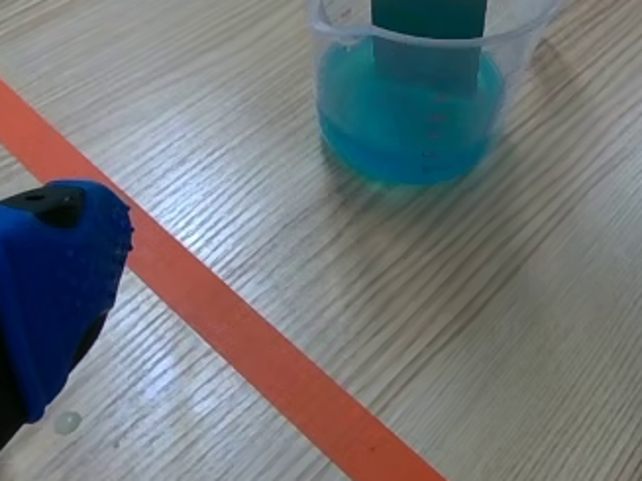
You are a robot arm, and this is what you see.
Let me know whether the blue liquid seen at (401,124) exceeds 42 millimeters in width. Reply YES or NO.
YES
